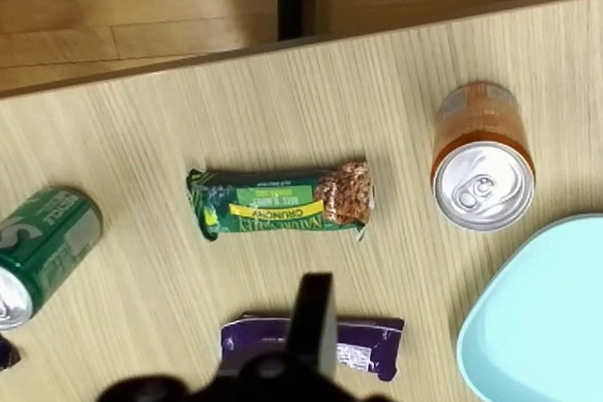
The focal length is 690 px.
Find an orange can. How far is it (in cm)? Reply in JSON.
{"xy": [483, 168], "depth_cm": 36.6}
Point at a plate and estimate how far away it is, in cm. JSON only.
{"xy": [583, 359], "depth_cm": 53.9}
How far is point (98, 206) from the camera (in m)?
0.514
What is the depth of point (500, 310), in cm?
52.4
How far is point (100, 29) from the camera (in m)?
1.189
